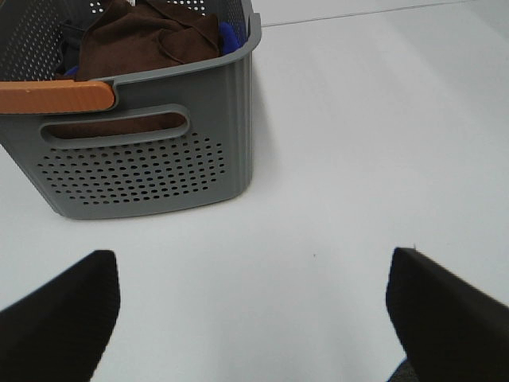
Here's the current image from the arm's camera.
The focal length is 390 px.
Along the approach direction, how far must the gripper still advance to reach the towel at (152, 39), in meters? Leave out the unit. 0.426
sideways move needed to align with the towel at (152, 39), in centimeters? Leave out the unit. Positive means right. -12.1
